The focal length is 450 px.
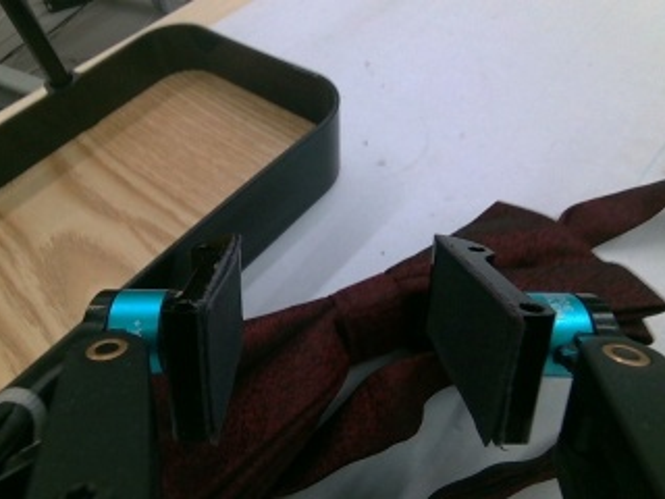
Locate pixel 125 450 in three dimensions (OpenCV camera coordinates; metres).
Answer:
(-0.020, 0.020, 0.042)

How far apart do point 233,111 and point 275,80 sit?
0.022m

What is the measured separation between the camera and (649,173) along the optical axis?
0.519ft

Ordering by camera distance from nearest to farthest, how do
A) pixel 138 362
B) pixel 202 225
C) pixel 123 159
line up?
pixel 138 362 → pixel 202 225 → pixel 123 159

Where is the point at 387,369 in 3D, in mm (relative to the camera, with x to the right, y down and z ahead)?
(12, 26, 98)

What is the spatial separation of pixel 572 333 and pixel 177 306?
0.059 m

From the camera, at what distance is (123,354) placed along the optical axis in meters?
0.057

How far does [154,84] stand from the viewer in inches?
7.45

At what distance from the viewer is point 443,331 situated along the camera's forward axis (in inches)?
3.54

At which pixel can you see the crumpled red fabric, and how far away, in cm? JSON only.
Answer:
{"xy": [518, 229], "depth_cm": 12.2}

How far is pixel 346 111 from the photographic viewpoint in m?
0.187

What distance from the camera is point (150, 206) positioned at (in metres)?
0.151

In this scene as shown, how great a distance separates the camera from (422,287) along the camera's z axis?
104 millimetres

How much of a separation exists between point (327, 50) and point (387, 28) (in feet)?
0.106

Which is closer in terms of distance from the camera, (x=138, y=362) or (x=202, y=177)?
(x=138, y=362)

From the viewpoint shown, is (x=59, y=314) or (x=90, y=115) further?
(x=90, y=115)

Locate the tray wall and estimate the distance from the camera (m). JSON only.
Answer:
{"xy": [314, 140], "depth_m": 0.137}

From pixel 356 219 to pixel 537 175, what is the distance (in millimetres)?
64

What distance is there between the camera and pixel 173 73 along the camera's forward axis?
0.192m
